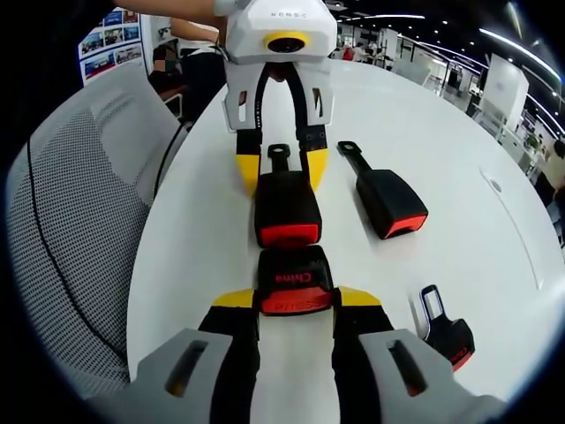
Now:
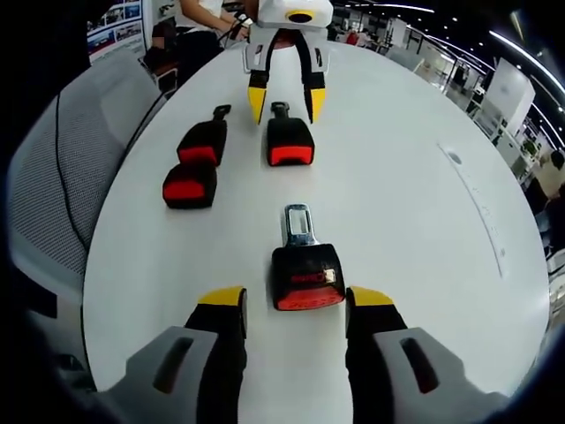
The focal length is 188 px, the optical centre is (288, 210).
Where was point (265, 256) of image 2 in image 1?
hidden
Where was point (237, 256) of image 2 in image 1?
hidden
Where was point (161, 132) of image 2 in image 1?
[196, 176]
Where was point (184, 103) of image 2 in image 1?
[214, 135]
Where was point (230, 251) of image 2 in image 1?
hidden
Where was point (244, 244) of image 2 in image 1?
hidden
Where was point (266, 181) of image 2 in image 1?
[381, 258]
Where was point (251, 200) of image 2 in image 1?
[374, 287]
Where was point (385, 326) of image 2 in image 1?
on the gripper
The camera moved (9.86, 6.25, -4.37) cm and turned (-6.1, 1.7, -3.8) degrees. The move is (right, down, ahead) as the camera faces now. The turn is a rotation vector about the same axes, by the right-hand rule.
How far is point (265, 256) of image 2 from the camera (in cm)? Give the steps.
Match in image 1: hidden, so can't triangulate
Estimated depth ≈ 15.4 cm
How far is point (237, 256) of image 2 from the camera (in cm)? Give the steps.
Match in image 1: hidden, so can't triangulate
Estimated depth ≈ 15.2 cm
